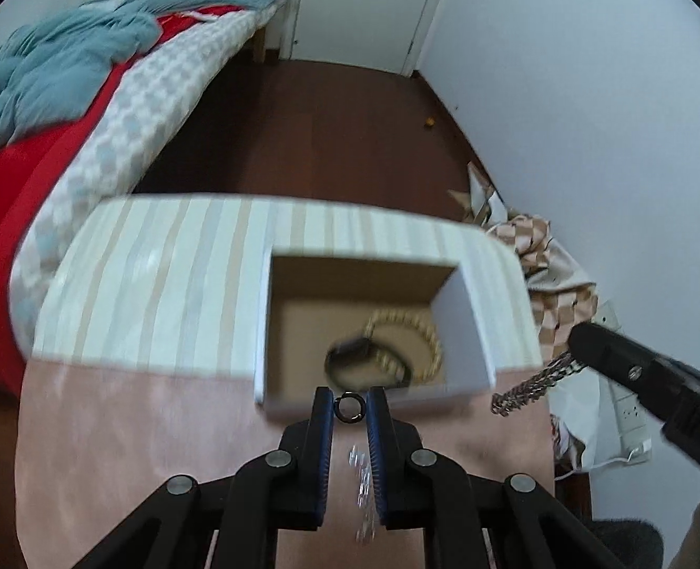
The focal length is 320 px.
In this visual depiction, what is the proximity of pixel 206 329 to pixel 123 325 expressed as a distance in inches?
3.57

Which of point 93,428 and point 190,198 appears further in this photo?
point 190,198

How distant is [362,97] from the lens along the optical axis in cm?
160.3

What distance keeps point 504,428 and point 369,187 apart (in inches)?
39.48

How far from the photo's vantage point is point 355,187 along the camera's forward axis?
44.53 inches

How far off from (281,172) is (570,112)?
102.5 cm

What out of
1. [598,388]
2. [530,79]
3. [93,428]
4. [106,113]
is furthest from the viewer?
[530,79]

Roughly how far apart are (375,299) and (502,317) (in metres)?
0.163

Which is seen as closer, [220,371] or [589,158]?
[220,371]

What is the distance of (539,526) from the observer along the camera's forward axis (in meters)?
0.046

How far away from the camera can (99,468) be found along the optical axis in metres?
0.181

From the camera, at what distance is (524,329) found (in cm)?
35.5

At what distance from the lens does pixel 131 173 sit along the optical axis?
40.4cm

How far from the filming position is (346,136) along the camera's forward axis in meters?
1.318

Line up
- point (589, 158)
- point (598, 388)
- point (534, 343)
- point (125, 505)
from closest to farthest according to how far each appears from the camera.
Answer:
point (125, 505), point (534, 343), point (598, 388), point (589, 158)

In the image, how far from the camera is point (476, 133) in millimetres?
1338

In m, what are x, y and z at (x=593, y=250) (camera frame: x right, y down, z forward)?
(0.696, -0.112, 0.729)

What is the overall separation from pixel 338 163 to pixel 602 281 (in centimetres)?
99.7

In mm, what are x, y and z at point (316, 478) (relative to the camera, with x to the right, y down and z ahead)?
(-9, 51, 74)

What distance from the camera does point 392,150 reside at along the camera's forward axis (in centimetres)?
132.9

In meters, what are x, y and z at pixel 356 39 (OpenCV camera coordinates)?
(0.046, -1.676, 1.728)

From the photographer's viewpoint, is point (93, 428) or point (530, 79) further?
point (530, 79)

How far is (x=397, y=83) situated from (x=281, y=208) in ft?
6.547
